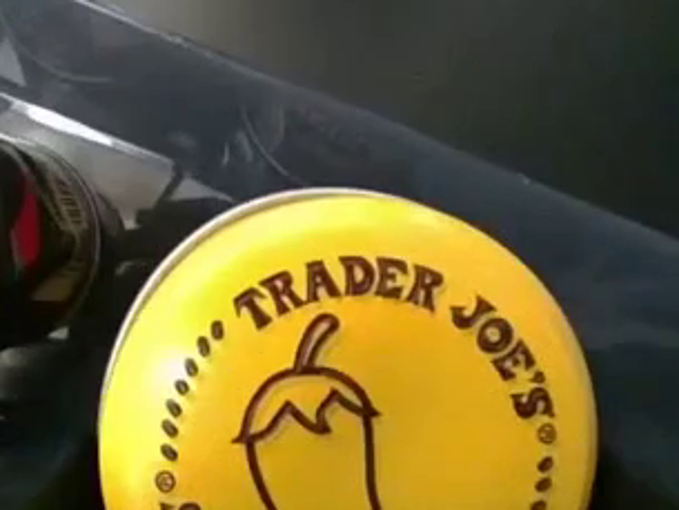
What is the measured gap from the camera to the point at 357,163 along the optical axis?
18.3cm

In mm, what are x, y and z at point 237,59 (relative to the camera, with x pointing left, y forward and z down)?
(26, 177, -48)

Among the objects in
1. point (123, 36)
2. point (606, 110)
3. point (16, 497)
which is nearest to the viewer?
point (16, 497)

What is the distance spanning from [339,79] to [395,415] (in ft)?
0.427

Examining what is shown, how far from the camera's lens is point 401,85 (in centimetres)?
18.6

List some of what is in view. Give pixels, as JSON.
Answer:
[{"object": "clear bin", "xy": [677, 301]}]

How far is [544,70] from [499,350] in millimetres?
143

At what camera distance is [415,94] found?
7.36 inches

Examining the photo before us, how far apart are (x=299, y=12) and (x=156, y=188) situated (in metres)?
0.057

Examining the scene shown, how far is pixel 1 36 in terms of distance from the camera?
16.3cm

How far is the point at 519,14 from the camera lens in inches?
7.59

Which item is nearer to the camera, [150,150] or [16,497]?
[16,497]

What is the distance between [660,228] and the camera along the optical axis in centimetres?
20.1

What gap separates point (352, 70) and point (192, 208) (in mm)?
53

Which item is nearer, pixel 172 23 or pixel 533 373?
pixel 533 373

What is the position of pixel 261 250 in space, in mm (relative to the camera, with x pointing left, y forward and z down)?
(7, 65, 0)

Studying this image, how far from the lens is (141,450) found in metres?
0.063

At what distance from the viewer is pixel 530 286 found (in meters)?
0.070
